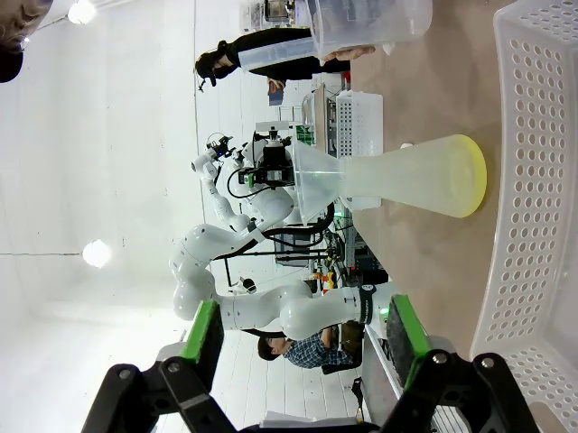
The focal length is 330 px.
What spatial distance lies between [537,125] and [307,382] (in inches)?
145.71

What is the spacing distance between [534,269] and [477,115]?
0.686ft

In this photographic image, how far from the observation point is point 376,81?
72.2 centimetres

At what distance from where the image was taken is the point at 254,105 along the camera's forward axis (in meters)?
4.18

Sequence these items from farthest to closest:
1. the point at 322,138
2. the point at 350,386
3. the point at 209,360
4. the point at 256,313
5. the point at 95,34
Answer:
the point at 95,34
the point at 350,386
the point at 322,138
the point at 256,313
the point at 209,360

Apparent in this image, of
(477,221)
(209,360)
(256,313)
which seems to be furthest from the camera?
(256,313)

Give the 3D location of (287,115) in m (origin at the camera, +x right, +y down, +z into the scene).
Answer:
(-0.047, -1.439, 4.215)

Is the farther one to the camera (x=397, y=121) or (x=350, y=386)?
(x=350, y=386)

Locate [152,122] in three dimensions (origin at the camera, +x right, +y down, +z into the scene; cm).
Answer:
(-201.9, -145.4, 429.4)

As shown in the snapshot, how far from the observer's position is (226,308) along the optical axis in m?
0.94

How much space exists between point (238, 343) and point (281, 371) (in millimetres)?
716

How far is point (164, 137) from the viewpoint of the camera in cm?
435.6

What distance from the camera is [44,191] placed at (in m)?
3.89

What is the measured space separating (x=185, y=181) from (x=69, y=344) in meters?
2.89

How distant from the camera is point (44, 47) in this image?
317.3 cm

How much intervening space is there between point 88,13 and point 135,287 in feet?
14.08

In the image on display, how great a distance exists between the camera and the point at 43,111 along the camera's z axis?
3553 mm

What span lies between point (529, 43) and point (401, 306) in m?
0.22

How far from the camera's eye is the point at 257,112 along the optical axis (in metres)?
4.21

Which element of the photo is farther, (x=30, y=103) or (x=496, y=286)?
(x=30, y=103)

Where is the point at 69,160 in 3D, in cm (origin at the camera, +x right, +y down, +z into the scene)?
(-338.8, -95.1, 412.8)

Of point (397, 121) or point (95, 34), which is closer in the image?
point (397, 121)

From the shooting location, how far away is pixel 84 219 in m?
4.60
